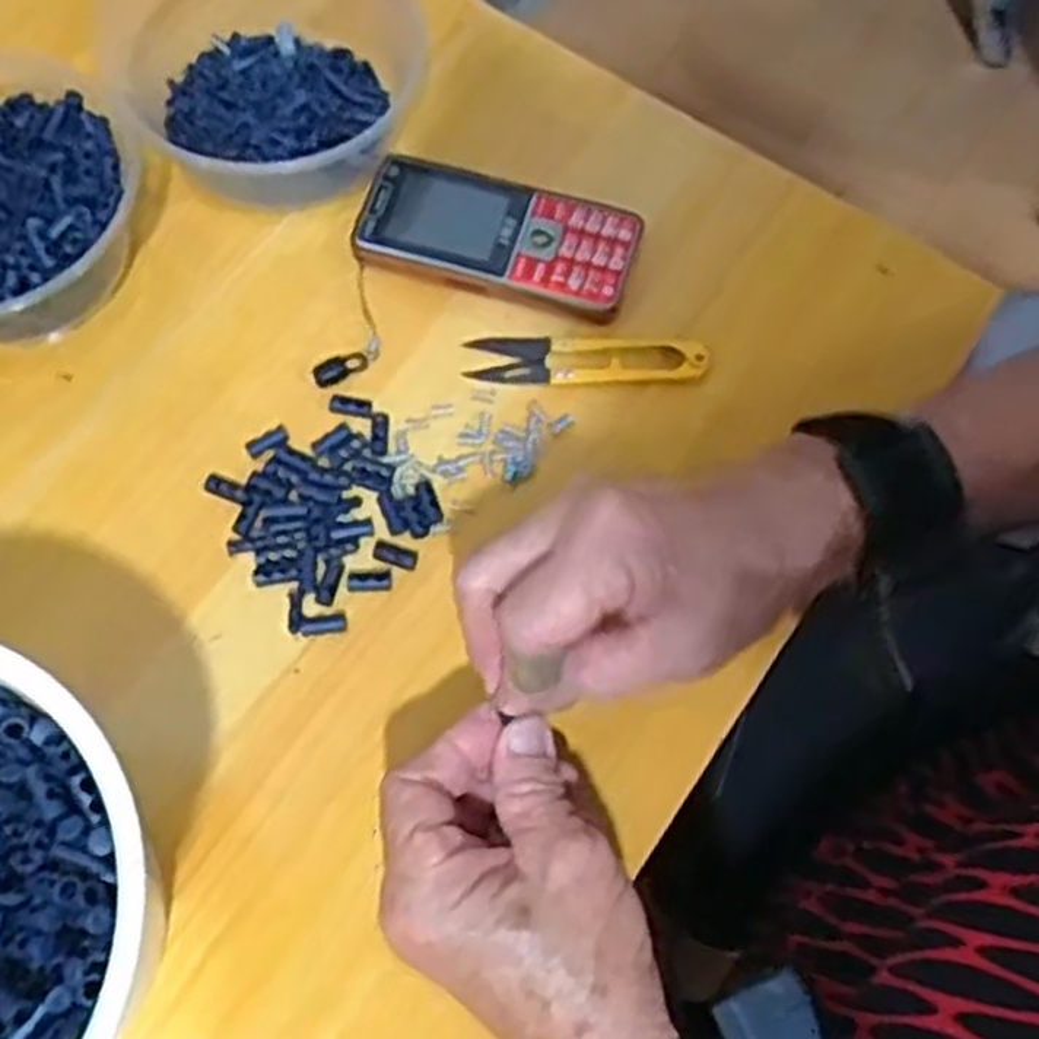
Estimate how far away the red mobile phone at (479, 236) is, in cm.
51.1
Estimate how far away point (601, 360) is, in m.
0.488
